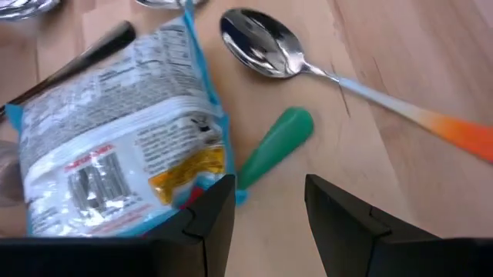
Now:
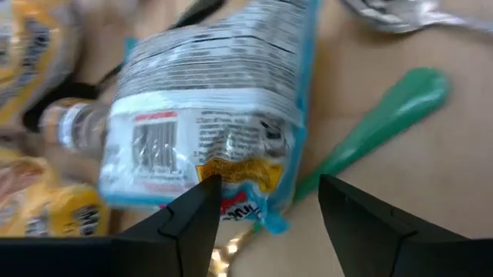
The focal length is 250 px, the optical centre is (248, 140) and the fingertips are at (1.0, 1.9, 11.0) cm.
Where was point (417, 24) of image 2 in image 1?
[289, 71]
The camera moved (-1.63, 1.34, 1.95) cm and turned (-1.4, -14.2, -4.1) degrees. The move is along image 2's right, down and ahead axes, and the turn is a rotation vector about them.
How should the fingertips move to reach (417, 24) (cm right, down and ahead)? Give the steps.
In image 1: (289, 71)
Lens distortion: small
Corrected for the turn = (289, 71) rotated by (1.4, 14.2, 4.1) degrees = (363, 64)
Parallax in x = 363 − 417 = -54 px
Pixels from centre = 363 − 248 = 115 px
Depth = (focal length × move right − pixels from centre × move ahead) ÷ parallax = (250 × (-1.63) − 115 × 1.95) ÷ (-54) = (-407.5 − 224.25) ÷ (-54) = -631.75 ÷ (-54) = 11.7 cm
Right of the camera = (x − centre x) × depth ÷ focal length = (417 − 248) × 11.7 ÷ 250 = 7.9 cm
Down from the camera = (y − centre y) × depth ÷ focal length = (24 − 140) × 11.7 ÷ 250 = -5.4 cm
From the fingertips = (right, down, depth) − fingertips = (7.9, -5.4, 11.7) − (1.0, 1.9, 11.0) = (6.9, -7.3, 0.7) cm
Between the fingers? no
